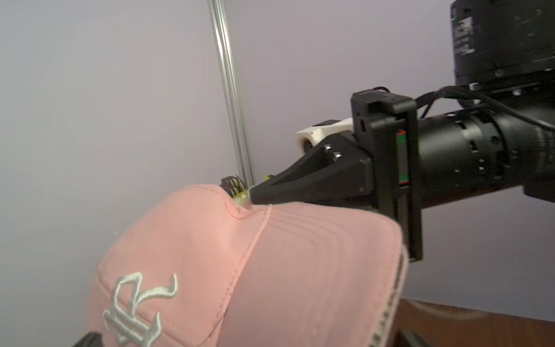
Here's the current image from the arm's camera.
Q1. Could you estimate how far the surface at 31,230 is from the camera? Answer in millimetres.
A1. approximately 412 mm

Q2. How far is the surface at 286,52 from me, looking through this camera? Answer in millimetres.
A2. approximately 698 mm

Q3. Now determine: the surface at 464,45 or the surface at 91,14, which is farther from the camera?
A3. the surface at 91,14

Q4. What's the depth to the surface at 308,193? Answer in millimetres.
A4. approximately 195 mm

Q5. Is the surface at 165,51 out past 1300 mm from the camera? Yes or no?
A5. no

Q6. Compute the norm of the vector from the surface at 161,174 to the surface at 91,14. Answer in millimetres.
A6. approximately 291 mm

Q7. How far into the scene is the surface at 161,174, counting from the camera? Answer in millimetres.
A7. approximately 600 mm

